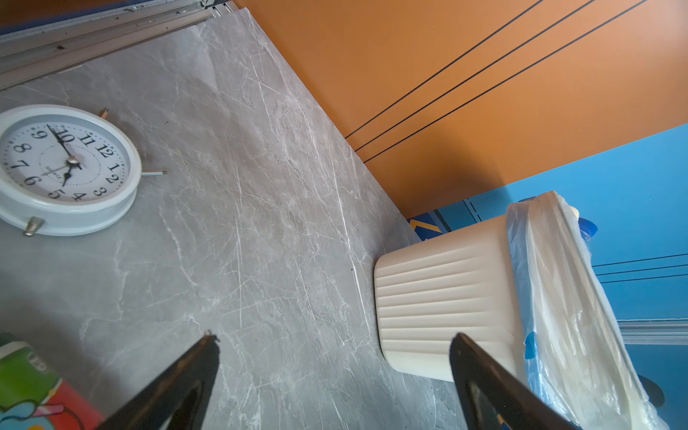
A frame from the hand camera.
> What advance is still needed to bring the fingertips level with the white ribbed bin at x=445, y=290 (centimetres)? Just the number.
20.5
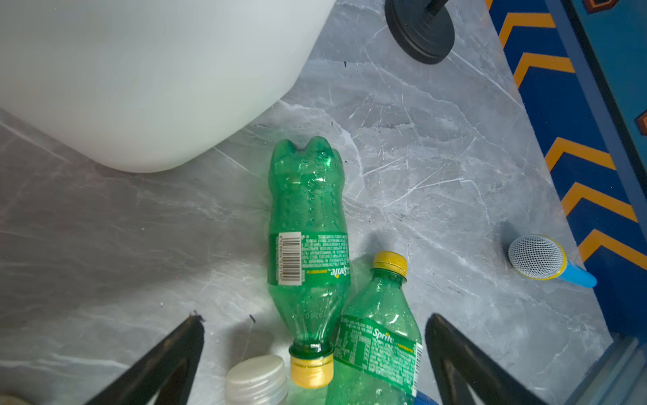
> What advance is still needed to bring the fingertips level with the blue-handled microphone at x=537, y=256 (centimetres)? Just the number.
14.4
